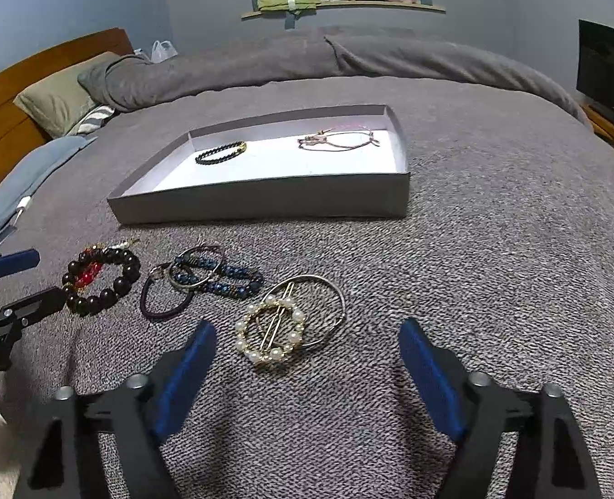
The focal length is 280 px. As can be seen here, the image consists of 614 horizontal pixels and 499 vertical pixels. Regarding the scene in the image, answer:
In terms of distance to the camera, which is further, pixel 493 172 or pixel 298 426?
pixel 493 172

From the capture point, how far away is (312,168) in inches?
10.68

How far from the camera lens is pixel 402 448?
10.1 centimetres

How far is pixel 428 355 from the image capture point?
0.083 meters

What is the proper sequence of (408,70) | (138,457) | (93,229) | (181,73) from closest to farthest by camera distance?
(138,457), (93,229), (408,70), (181,73)

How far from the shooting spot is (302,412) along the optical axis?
0.119 meters

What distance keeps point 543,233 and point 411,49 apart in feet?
2.224

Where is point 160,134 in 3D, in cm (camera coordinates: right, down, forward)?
(-31.5, -25.0, 51.0)

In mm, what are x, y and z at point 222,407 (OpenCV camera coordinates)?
(-44, 81, 123)

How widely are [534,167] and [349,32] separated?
1100 millimetres

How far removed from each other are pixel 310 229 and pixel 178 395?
149mm

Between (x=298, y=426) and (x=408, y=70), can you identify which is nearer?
(x=298, y=426)

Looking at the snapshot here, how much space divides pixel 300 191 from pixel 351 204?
0.037m

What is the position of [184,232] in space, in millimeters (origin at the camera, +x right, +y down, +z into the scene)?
(-106, -15, 226)

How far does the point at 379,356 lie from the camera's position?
5.17 inches

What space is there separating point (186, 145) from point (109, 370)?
1.099ft

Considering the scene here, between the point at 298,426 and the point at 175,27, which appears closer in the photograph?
the point at 298,426

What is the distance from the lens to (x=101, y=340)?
0.148 m

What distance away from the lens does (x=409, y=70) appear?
23.44 inches

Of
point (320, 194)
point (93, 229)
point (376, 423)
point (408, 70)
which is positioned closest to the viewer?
point (376, 423)

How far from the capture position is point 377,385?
0.123 m

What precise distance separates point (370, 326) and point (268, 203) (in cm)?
11.7

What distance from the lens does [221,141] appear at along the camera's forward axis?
1.219ft
